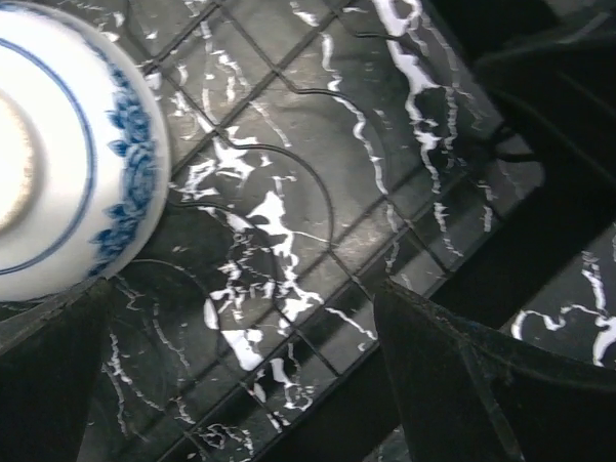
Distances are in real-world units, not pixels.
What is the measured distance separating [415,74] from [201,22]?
0.349ft

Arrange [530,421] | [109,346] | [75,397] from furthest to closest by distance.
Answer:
[109,346] > [75,397] > [530,421]

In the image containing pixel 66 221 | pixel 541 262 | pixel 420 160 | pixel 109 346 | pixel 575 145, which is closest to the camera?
pixel 66 221

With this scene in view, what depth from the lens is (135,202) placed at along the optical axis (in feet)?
0.489

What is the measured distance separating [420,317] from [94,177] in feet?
0.344

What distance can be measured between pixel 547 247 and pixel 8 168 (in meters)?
0.258

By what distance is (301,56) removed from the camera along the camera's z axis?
212 mm

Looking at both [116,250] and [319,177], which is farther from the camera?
[319,177]

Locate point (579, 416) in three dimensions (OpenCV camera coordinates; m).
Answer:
(0.036, 0.025, 0.063)

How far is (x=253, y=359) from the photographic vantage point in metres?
0.227

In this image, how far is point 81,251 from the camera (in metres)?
0.139

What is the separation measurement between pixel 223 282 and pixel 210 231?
0.087 ft

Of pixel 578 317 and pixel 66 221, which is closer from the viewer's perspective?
pixel 66 221

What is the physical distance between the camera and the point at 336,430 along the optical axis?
0.798ft

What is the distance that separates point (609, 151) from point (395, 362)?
0.370 ft

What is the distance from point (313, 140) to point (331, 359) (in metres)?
0.114

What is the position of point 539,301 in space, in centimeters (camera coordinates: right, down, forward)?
(12.6, 3.9, 26.1)

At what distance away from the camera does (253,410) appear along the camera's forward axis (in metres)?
0.231

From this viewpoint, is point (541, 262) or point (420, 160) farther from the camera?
point (541, 262)

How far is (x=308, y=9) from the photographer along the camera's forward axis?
8.26 inches

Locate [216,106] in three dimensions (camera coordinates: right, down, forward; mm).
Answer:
(-43, -59, 206)

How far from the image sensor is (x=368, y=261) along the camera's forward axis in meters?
0.234

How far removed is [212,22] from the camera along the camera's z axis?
200 mm
